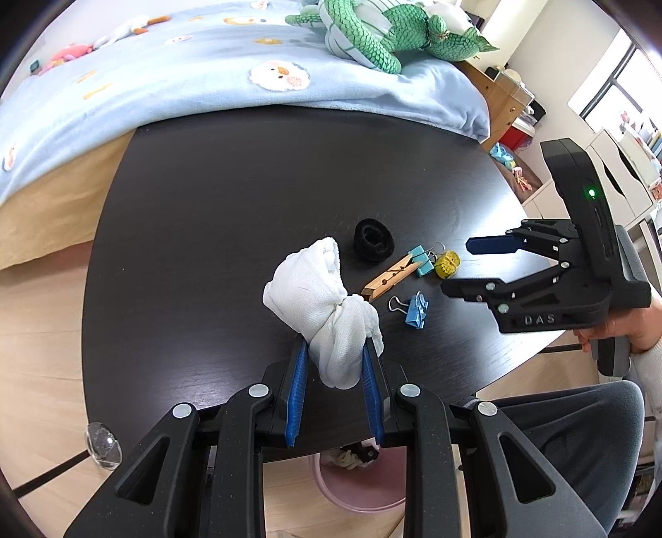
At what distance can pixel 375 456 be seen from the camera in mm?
437

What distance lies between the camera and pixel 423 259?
0.219 metres

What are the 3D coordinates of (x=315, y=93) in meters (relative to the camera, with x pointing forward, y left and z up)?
(0.277, 0.025, 0.254)

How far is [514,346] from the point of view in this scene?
0.723 ft

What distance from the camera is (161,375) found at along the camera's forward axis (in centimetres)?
14.0

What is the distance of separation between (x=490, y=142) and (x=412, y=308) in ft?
1.516

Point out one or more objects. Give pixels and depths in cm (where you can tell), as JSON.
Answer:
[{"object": "light blue blanket", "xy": [206, 70]}, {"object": "pink round bin", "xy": [360, 484], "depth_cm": 35.7}, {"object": "teal binder clip", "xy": [421, 260], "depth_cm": 22.0}, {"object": "blue binder clip", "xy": [415, 311], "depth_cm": 19.9}, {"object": "black fuzzy ring", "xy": [373, 240]}, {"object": "green scaly plush toy", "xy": [384, 37]}]

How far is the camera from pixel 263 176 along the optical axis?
22.7 centimetres

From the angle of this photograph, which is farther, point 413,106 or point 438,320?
point 413,106

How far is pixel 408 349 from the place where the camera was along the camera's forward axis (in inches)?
7.57

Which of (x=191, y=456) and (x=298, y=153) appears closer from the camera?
(x=191, y=456)

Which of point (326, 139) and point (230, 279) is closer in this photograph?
point (230, 279)

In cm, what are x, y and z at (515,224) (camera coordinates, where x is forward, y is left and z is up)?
(30.9, -27.5, 8.4)

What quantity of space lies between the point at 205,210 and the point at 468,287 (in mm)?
227

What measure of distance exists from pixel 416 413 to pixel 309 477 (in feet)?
1.766

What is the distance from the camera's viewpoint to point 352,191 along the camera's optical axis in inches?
9.64

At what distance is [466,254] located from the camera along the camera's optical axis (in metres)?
0.251

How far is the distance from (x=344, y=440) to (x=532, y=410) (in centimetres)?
33.1
